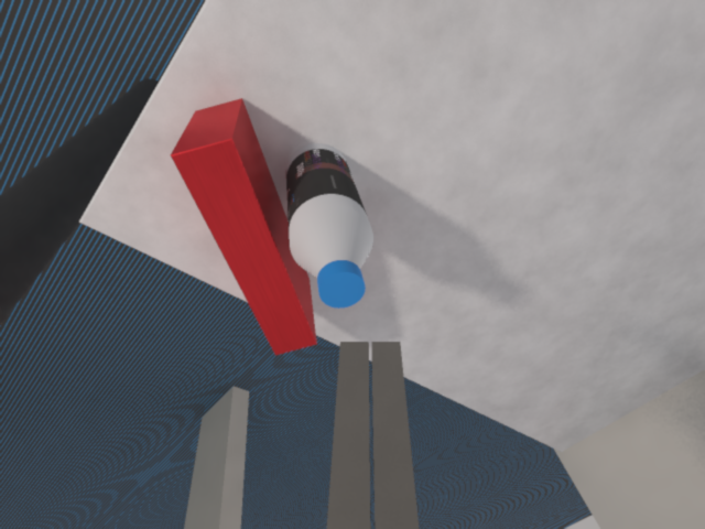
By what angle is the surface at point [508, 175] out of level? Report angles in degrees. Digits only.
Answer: 0
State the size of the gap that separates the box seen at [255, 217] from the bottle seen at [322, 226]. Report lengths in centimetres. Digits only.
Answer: 1.3
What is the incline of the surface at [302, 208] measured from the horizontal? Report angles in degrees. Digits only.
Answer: 90
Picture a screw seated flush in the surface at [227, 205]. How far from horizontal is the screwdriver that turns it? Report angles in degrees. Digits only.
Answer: 90
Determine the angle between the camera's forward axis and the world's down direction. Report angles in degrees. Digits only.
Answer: 38
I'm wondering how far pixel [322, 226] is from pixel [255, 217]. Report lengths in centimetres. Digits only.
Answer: 6.0
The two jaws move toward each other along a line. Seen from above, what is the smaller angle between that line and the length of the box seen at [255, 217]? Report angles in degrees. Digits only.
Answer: 80
